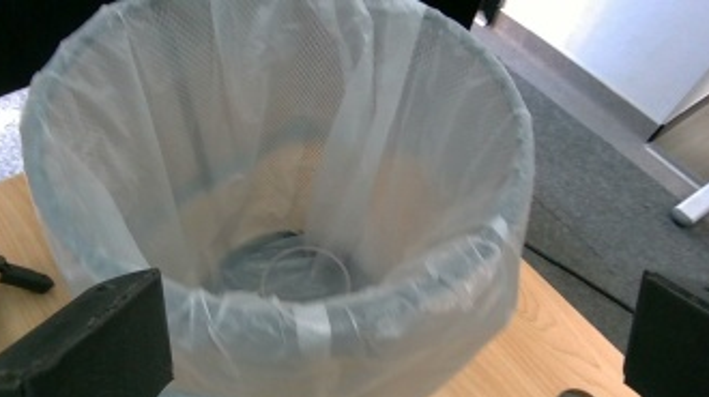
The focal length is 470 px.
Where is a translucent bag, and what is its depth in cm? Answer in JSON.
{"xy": [276, 144], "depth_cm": 37.4}
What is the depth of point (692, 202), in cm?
134.0
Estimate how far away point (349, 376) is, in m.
0.193
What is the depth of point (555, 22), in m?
1.577
